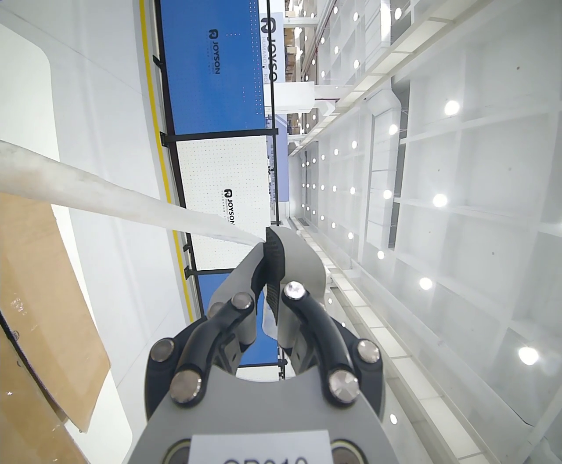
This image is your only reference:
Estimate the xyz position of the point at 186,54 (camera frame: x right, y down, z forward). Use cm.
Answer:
(-82.5, -169.2, 190.9)

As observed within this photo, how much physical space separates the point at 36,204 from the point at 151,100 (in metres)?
2.199

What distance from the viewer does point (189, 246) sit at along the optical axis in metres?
2.441

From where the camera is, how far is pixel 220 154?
218.1 cm

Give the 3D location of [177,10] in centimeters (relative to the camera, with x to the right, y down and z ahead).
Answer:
(-88.4, -206.3, 179.3)

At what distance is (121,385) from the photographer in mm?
1410

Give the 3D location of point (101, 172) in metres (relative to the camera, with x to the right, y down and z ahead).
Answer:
(-1.107, -0.401, 1.336)

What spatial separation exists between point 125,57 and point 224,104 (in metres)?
0.833

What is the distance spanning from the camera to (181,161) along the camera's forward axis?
2201 mm

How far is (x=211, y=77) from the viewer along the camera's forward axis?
1969 millimetres

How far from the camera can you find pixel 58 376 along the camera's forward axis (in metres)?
0.265

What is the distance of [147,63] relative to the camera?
1.816 metres

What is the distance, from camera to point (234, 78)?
6.482 ft

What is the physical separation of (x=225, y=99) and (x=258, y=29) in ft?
2.276

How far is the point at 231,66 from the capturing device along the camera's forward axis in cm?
194.3

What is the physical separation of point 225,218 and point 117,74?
1.485 metres

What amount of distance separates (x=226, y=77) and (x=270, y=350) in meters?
3.067

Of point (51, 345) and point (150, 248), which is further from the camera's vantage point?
point (150, 248)

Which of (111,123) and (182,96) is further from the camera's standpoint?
(182,96)

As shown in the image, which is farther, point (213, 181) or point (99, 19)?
point (213, 181)

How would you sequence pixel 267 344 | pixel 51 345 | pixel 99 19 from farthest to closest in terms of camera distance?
pixel 267 344 → pixel 99 19 → pixel 51 345

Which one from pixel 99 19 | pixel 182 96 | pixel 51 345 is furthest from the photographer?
pixel 182 96

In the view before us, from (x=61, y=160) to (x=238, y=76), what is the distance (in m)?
1.631
